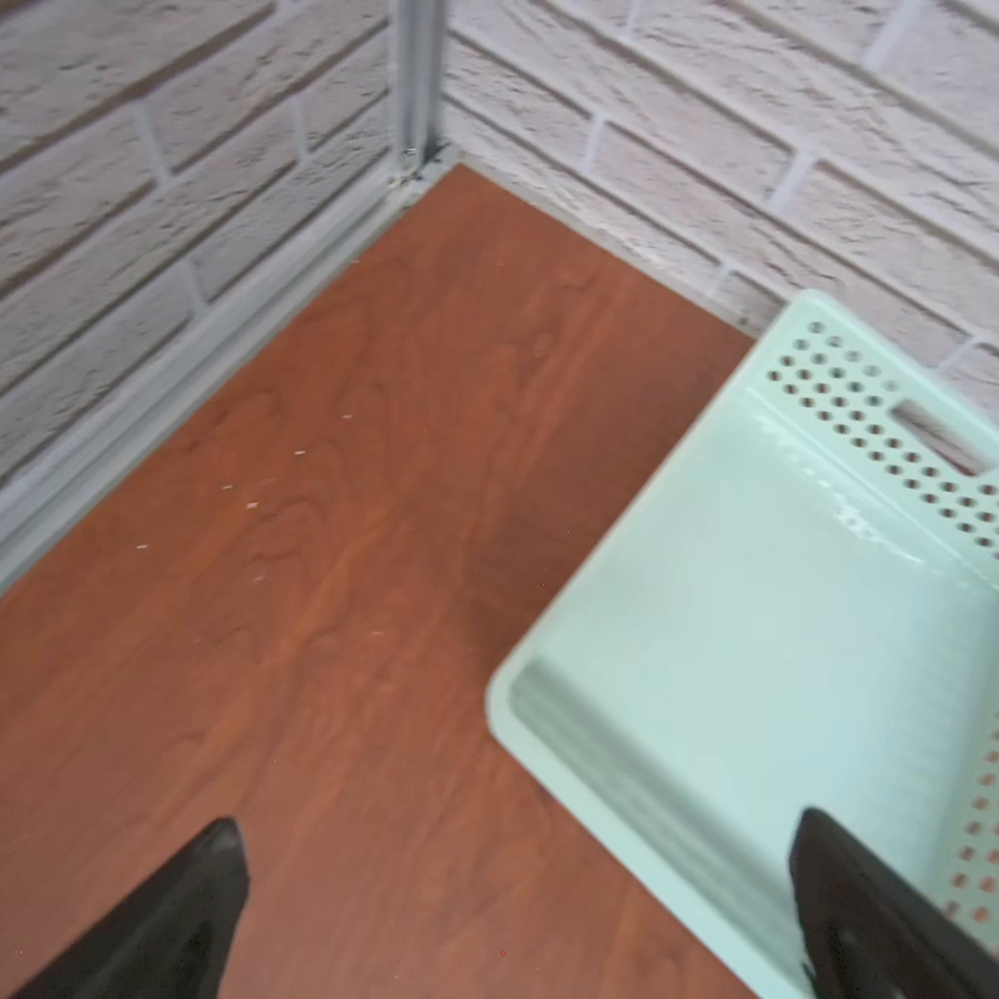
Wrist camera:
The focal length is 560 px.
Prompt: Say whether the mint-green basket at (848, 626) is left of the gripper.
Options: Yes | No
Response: No

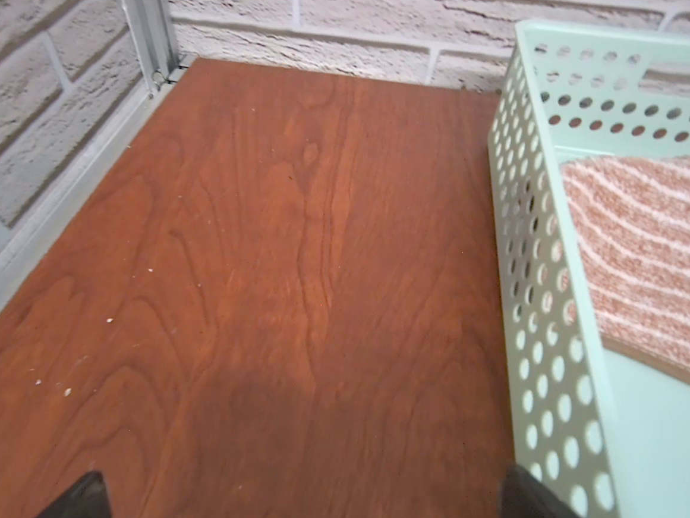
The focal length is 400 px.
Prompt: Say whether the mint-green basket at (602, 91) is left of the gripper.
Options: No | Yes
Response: No

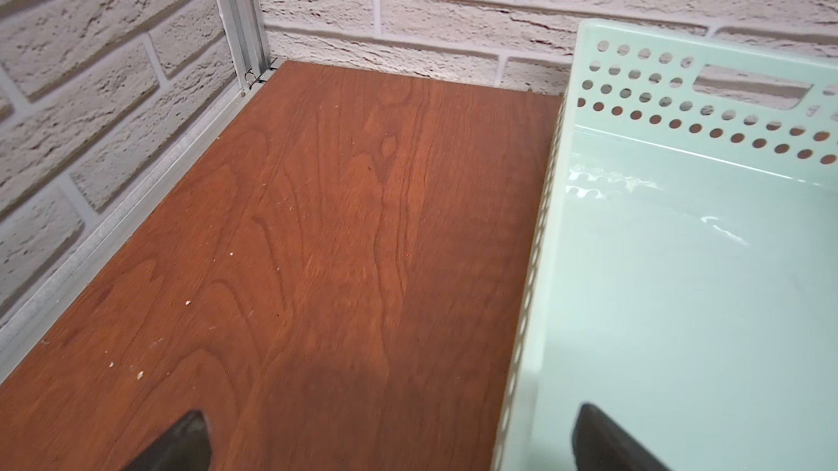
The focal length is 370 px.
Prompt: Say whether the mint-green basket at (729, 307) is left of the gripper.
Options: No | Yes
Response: No

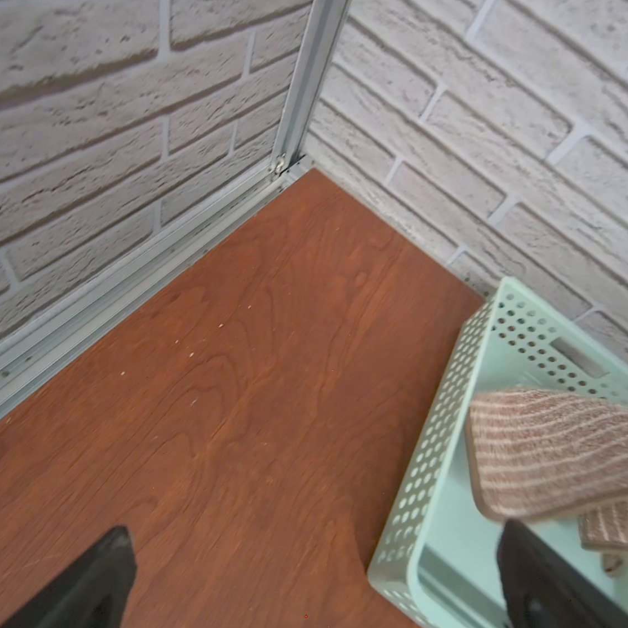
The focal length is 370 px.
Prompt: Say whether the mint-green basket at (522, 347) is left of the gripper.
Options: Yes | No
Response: No

